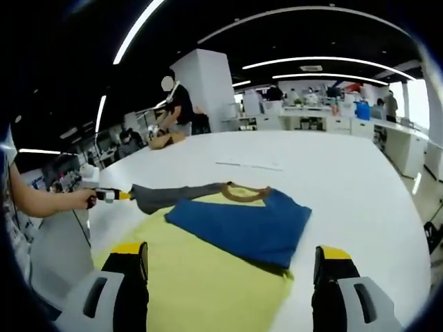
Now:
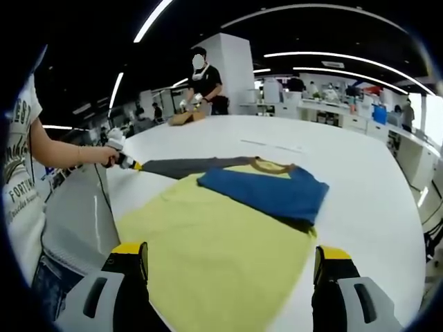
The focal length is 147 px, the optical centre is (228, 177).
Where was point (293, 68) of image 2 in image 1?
[272, 77]
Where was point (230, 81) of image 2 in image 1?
[210, 97]
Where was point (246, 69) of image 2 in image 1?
[225, 83]
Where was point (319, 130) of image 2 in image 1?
[300, 139]
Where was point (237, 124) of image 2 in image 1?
[214, 144]
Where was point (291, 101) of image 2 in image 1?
[272, 111]
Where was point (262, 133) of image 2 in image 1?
[239, 152]
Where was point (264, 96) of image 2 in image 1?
[245, 109]
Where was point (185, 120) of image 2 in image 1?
[165, 142]
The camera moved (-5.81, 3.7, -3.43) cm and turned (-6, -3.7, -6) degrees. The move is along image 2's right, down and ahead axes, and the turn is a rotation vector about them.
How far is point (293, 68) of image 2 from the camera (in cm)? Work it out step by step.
Same point in image 1: (272, 77)
Lens distortion: too large to triangulate
Estimated depth ≈ 414.4 cm
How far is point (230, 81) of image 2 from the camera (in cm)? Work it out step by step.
Same point in image 1: (210, 97)
Lens distortion: too large to triangulate
Estimated depth ≈ 262.0 cm
